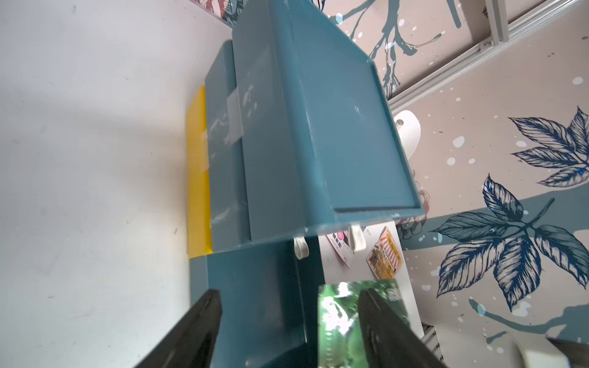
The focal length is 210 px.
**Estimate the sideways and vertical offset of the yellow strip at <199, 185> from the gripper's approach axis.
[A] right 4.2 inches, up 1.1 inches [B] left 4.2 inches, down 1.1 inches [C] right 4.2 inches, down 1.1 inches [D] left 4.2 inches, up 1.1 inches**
[B]

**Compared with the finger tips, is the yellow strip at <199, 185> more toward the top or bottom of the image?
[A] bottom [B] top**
[B]

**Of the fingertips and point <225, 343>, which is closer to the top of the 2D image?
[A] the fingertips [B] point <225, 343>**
[A]

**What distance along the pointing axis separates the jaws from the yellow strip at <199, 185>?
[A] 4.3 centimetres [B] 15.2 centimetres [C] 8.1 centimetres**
[B]

